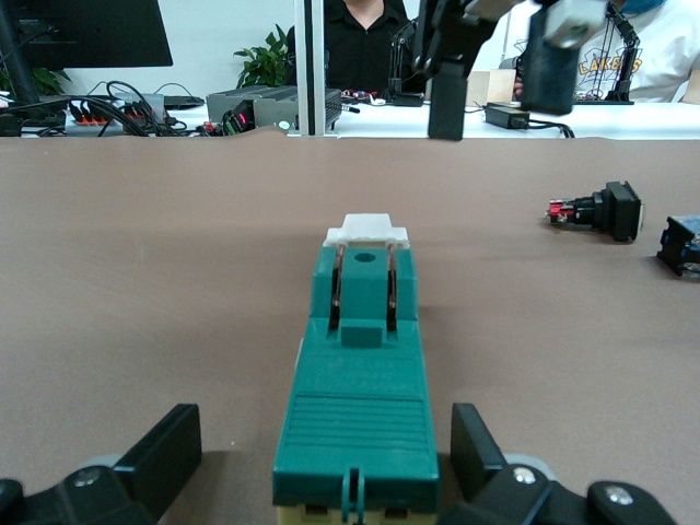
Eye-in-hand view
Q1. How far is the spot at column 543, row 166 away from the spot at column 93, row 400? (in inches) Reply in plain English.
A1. The segment joining the spot at column 543, row 166 and the spot at column 93, row 400 has a length of 21 in.

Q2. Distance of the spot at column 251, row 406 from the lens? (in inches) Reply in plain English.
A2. The camera sees the spot at column 251, row 406 at a depth of 7 in.

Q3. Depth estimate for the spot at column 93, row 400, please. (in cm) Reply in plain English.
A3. The range from the camera to the spot at column 93, row 400 is 17 cm.

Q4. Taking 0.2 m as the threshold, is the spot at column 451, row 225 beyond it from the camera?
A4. Yes

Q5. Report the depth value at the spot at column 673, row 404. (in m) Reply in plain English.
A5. The spot at column 673, row 404 has a depth from the camera of 0.17 m.

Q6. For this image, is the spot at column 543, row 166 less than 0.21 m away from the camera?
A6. No

